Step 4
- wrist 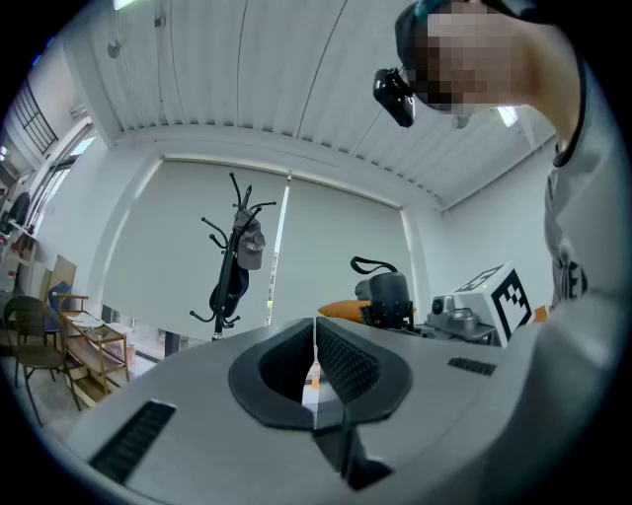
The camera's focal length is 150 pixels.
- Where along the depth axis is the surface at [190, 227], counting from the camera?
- 117 cm
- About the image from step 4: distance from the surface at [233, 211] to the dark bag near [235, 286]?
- 99 cm
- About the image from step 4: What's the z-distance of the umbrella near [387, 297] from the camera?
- 15 cm
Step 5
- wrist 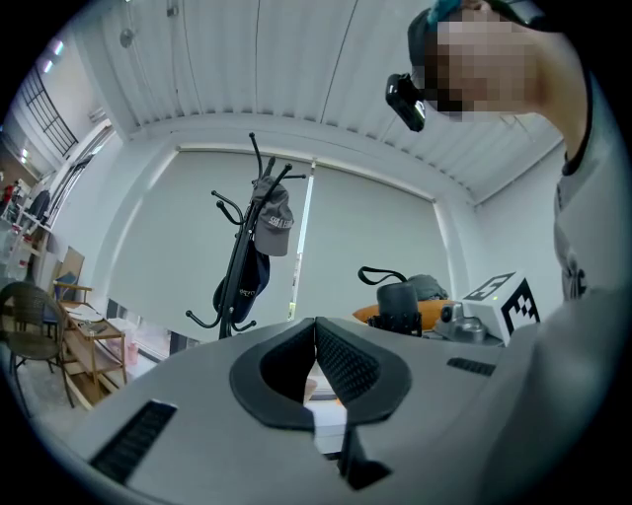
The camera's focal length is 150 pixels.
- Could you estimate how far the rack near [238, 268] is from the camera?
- 42 cm
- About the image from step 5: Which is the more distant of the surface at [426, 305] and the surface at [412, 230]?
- the surface at [412, 230]
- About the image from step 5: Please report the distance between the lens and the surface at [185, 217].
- 106 cm
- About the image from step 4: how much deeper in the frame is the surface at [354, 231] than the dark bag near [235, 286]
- 107 cm
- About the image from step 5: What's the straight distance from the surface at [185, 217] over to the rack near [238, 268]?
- 117 cm
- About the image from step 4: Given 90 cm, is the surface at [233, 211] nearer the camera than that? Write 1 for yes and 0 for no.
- 0
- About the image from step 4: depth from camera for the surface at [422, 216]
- 203 cm
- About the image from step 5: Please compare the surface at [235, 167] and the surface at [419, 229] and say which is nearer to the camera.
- the surface at [235, 167]
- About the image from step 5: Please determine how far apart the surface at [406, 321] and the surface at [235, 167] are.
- 177 cm
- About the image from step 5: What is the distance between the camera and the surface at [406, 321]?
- 13 cm
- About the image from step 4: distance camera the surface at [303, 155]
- 160 cm
